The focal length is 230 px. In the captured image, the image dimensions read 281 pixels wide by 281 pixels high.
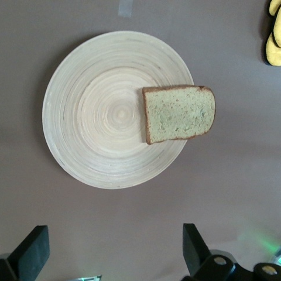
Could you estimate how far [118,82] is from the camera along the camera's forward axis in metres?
0.42

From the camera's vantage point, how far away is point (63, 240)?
0.51 m

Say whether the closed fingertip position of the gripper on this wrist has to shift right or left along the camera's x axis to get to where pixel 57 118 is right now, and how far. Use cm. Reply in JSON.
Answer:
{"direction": "left", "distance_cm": 12.4}

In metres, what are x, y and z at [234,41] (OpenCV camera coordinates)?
(0.206, -0.219, 0.507)

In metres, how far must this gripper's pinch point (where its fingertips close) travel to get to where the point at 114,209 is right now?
0.40

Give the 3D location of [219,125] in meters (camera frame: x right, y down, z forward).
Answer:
(0.200, -0.039, 0.582)

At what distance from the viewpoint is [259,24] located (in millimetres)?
517

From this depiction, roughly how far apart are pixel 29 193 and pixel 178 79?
1.216 feet

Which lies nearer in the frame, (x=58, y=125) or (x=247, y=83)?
(x=58, y=125)

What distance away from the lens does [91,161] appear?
44.3 cm

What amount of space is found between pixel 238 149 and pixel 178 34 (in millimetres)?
366

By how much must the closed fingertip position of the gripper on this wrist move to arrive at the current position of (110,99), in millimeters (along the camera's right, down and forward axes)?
(-39, -142, 266)

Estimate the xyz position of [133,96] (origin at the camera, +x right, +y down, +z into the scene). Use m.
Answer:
(-0.013, -0.086, 0.445)

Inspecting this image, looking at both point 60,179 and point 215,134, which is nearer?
point 60,179

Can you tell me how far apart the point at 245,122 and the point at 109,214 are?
1.402 ft

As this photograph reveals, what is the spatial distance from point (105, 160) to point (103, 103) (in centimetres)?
11.4

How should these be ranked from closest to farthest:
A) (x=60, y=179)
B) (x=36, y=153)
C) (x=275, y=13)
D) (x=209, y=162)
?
(x=36, y=153) → (x=60, y=179) → (x=275, y=13) → (x=209, y=162)

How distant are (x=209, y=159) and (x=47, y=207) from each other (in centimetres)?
41.8

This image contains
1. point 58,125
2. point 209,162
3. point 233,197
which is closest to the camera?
point 58,125

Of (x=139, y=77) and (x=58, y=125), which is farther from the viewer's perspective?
(x=139, y=77)

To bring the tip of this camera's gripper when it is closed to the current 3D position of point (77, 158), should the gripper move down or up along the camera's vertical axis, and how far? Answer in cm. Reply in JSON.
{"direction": "up", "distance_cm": 3.0}

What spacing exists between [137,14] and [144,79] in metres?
0.11

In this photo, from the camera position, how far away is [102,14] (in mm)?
379

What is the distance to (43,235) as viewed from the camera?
140 mm

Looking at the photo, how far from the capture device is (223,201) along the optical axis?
2.331 feet

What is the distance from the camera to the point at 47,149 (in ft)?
1.40

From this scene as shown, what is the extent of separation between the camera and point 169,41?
447 millimetres
